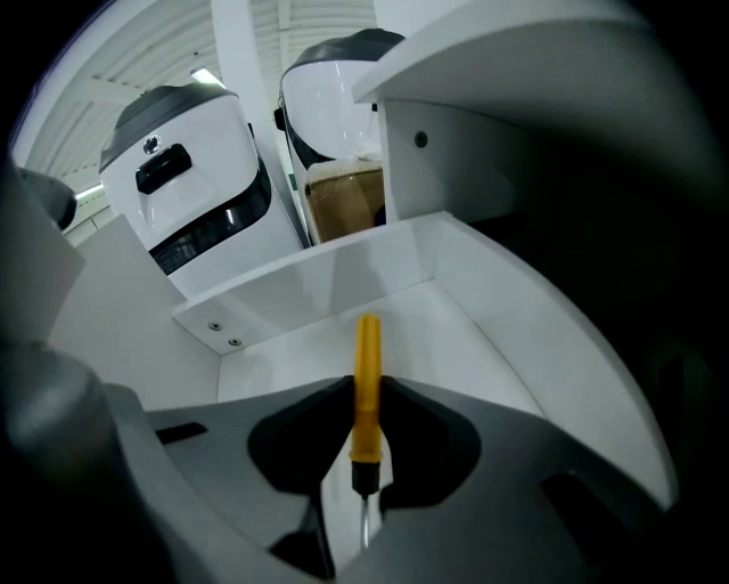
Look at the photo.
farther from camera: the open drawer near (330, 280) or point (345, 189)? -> point (345, 189)
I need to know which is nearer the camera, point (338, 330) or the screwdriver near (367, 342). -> the screwdriver near (367, 342)
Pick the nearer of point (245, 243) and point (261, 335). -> point (261, 335)
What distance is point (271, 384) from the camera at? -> roughly 0.152 m
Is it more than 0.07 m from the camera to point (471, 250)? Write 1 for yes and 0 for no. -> 1
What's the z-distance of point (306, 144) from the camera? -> roughly 0.433 m
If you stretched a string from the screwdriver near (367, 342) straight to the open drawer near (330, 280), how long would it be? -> roughly 0.077 m
